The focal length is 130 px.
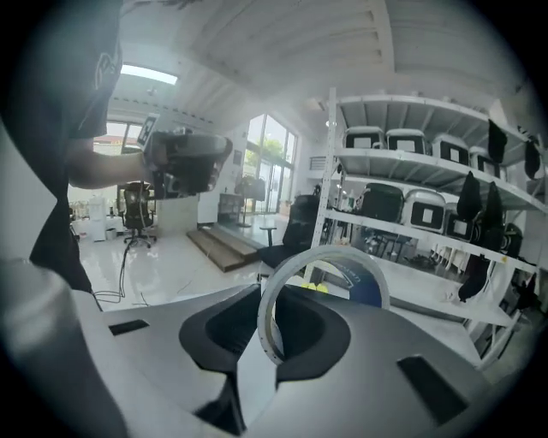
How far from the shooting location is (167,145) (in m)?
0.160

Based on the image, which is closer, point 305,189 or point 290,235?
point 290,235

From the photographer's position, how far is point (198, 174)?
8.24 inches

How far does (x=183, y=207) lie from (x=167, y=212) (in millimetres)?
365

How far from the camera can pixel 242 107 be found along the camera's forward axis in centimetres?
202.2

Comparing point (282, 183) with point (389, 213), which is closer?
point (389, 213)

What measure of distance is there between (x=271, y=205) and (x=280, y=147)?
2515 mm

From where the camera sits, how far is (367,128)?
686 mm

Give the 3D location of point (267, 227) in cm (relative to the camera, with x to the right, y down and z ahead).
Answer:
(-7.0, 7.1, 154.5)

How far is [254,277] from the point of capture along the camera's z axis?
5.540 ft

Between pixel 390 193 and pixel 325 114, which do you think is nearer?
pixel 390 193

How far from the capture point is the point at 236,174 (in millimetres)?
3775

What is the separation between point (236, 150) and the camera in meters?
3.578

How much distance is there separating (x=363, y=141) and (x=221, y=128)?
3336 millimetres

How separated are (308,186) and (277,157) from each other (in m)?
2.053

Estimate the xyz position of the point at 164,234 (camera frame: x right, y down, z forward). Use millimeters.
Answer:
(-2338, 275, 2322)

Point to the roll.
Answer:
(353, 283)

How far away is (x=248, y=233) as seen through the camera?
276.2 cm
